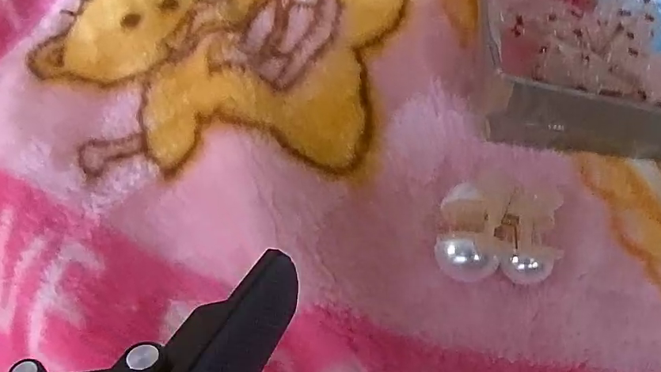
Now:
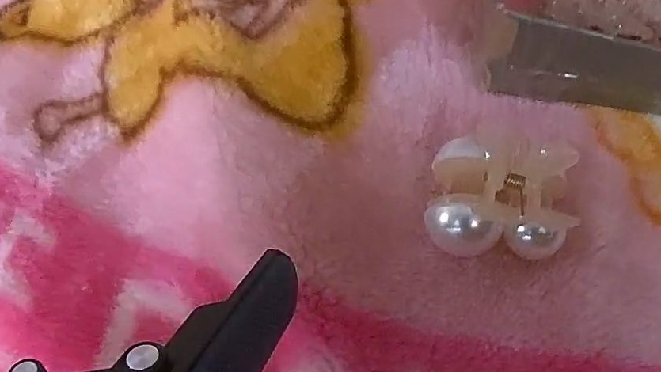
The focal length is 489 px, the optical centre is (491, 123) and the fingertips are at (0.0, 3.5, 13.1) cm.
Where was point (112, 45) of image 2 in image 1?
[149, 90]
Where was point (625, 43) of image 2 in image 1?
[607, 101]
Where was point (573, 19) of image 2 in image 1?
[561, 80]
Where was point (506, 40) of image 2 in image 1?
[503, 98]
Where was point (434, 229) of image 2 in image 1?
[443, 260]
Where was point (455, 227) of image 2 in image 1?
[460, 258]
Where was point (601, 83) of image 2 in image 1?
[586, 133]
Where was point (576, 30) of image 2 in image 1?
[564, 91]
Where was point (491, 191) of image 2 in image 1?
[490, 228]
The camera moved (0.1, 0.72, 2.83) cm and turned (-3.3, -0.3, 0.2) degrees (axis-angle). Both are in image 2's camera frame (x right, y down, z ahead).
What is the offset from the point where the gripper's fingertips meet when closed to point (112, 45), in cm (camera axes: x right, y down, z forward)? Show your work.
In image 1: (149, 90)
Lens distortion: too large to triangulate
Depth ≈ 15.9 cm
Right of the camera ≈ -16.1 cm
Down from the camera ≈ -3.3 cm
Offset = (right, down, depth) - fingertips = (-16.1, -3.3, 15.9) - (0.0, 3.5, 13.1) = (-16.1, -6.8, 2.8) cm
Would the fingertips close on that exact spot? no
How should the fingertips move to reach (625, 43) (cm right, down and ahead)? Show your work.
In image 1: (607, 101)
Lens distortion: too large to triangulate
Depth ≈ 16.4 cm
Right of the camera ≈ 4.7 cm
Down from the camera ≈ -2.7 cm
Offset = (right, down, depth) - fingertips = (4.7, -2.7, 16.4) - (0.0, 3.5, 13.1) = (4.7, -6.2, 3.3) cm
Would the fingertips close on that exact spot? no
